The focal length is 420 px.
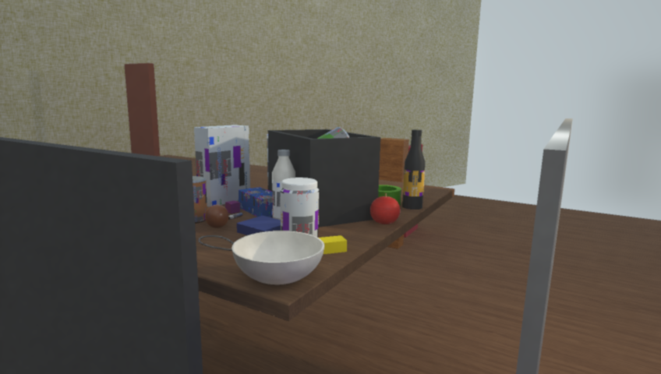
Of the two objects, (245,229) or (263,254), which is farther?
(245,229)

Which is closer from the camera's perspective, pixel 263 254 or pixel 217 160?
pixel 263 254

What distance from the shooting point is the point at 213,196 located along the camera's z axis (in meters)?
1.209

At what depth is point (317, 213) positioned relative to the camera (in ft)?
3.065

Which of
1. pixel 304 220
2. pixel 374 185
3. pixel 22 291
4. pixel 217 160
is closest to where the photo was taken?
pixel 22 291

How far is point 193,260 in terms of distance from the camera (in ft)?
1.479

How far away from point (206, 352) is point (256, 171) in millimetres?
888

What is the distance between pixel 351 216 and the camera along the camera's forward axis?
1.076 m

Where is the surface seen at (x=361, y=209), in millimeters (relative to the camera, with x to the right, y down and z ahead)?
(80, 60, 1086)

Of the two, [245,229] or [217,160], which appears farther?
[217,160]

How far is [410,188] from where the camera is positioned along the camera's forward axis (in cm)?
121.1

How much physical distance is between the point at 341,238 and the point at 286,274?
9.29 inches

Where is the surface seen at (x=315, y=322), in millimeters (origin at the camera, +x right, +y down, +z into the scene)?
(-81, 723, 2222)

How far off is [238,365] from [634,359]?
1835 mm

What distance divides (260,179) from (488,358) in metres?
1.337

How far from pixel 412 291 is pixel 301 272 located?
6.757 ft

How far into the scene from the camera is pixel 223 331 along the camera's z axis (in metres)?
2.118

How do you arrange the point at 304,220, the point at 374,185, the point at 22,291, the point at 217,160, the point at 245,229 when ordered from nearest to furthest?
1. the point at 22,291
2. the point at 304,220
3. the point at 245,229
4. the point at 374,185
5. the point at 217,160

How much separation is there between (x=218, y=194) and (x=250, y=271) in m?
0.592

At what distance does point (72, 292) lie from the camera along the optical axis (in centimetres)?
56.5

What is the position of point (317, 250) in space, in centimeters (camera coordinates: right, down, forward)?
(-2.4, 11.7, 76.6)

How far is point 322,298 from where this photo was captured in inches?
97.80

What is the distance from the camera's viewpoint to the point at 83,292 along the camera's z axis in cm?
55.0
